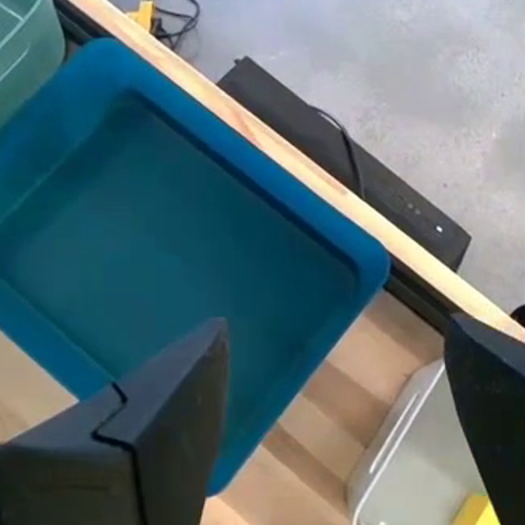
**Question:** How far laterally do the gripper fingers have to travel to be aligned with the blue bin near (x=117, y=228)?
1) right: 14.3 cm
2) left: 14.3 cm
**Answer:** 2)

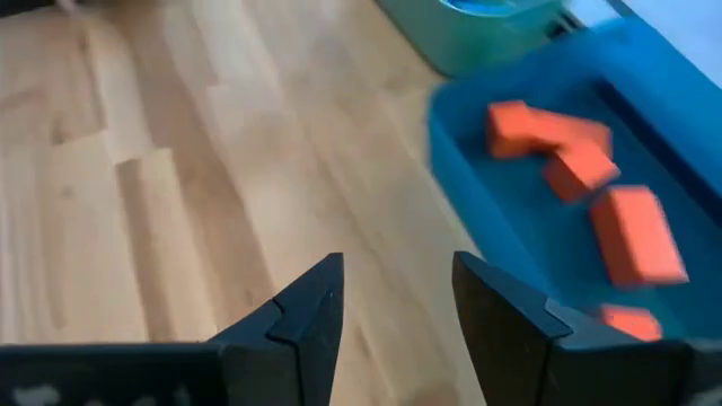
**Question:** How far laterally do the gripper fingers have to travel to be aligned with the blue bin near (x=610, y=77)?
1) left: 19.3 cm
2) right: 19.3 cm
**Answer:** 2)

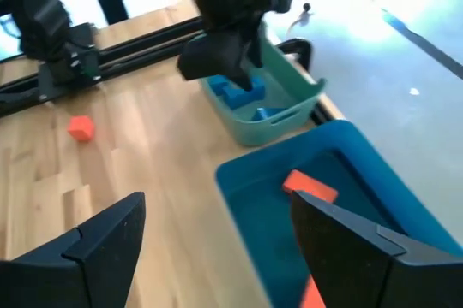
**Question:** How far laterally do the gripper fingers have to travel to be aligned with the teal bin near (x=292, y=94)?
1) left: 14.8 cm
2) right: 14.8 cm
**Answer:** 2)

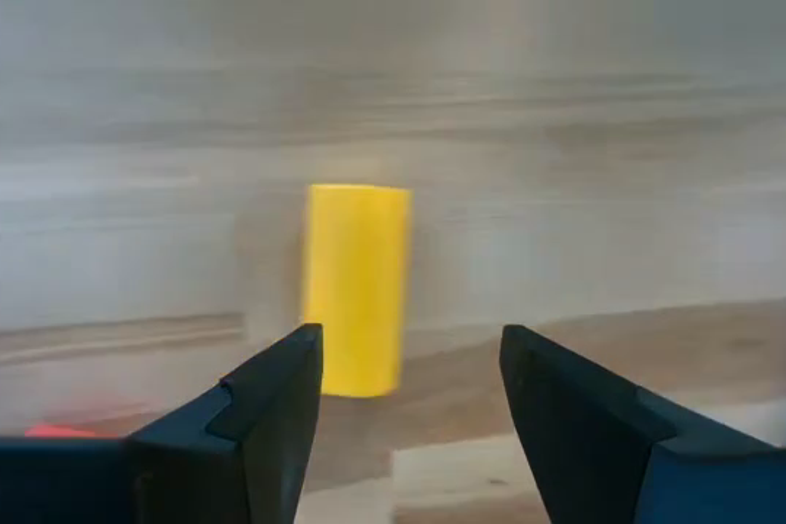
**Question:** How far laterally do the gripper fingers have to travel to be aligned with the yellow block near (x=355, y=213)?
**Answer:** Left: 1.6 cm.

